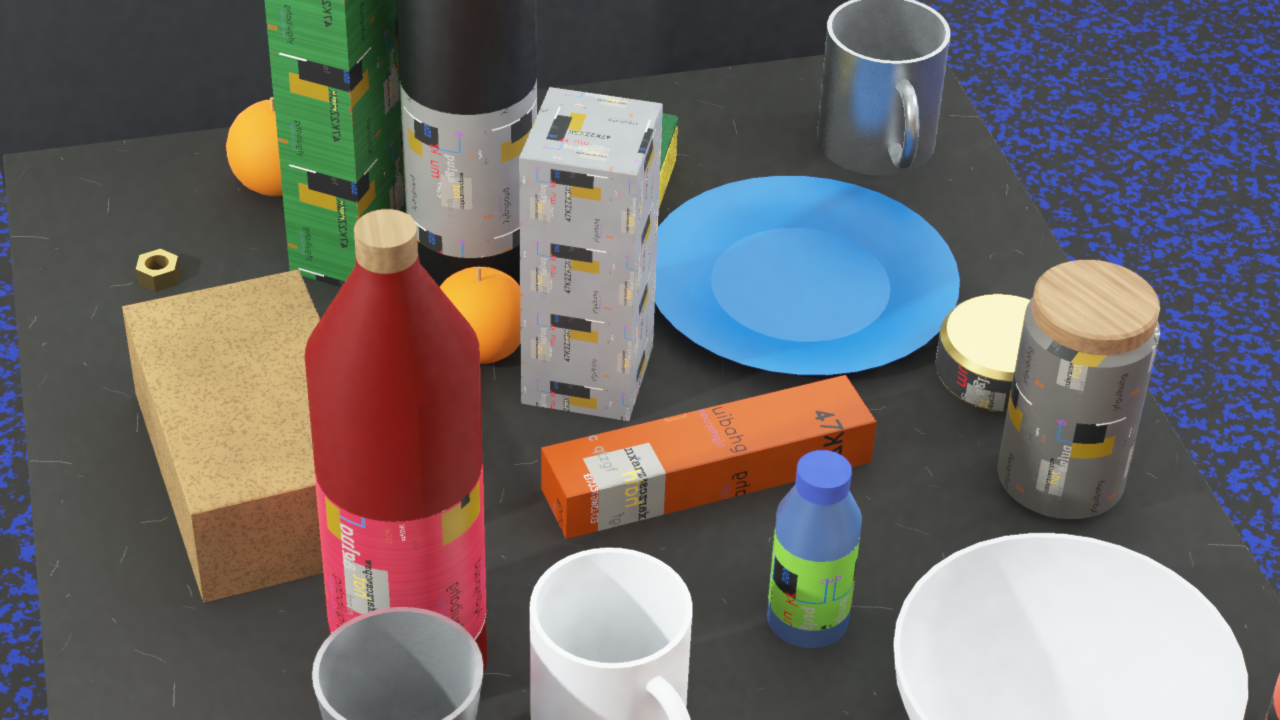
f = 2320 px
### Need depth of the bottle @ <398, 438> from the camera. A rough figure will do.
The bottle @ <398, 438> is at a depth of 115 cm.

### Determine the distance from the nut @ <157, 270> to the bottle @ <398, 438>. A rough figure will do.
The straight-line distance between the nut @ <157, 270> and the bottle @ <398, 438> is 47 cm.

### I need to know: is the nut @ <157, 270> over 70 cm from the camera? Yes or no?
yes

